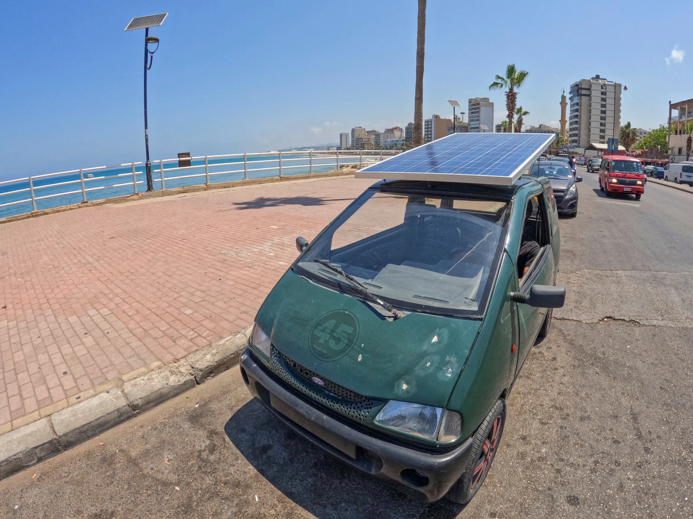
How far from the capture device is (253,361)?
8.82ft

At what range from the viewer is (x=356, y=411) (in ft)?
6.89

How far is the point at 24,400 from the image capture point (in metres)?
3.28

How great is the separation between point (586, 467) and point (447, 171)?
7.22 ft

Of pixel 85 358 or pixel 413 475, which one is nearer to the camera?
pixel 413 475

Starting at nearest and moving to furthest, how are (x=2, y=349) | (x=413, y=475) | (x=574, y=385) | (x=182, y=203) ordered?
(x=413, y=475)
(x=574, y=385)
(x=2, y=349)
(x=182, y=203)

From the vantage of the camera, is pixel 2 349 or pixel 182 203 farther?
pixel 182 203

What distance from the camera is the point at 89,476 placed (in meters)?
2.69

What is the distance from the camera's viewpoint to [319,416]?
2.20 m

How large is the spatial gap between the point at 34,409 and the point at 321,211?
27.7 ft

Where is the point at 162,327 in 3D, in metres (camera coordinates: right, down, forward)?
(-1.97, 0.73, 4.39)

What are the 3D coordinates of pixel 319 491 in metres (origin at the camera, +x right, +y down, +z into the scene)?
(-0.16, 1.39, 2.44)

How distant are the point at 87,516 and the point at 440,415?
2.12 meters

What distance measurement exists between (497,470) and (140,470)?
91.4 inches

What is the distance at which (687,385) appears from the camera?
11.2ft

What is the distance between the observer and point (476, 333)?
7.21ft

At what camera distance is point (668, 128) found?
7124cm

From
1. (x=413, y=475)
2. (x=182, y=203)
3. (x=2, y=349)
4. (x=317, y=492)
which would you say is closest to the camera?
(x=413, y=475)

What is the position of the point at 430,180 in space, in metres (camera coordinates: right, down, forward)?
(0.63, -0.59, 3.05)

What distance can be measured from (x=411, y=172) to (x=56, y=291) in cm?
524

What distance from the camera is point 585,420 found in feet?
9.86

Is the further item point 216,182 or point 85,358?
point 216,182

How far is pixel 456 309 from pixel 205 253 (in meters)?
5.63
